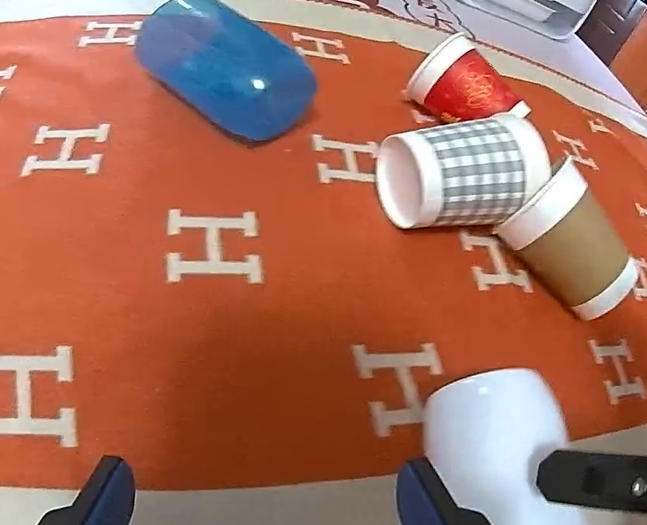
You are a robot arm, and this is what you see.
Ranking the spot at pixel <273, 334> and the blue plastic cup near <226, 67> by depth, the farther comes out as the blue plastic cup near <226, 67>.
Ranking the spot at pixel <144, 277> and the spot at pixel <237, 184> by depth, the farther comes out as the spot at pixel <237, 184>.
Ranking the spot at pixel <222, 486> and the spot at pixel <466, 522> by depth, the farther comes out as the spot at pixel <222, 486>.
The straight-line distance between the spot at pixel <237, 184> and the blue plastic cup near <226, 67> is 7 cm.
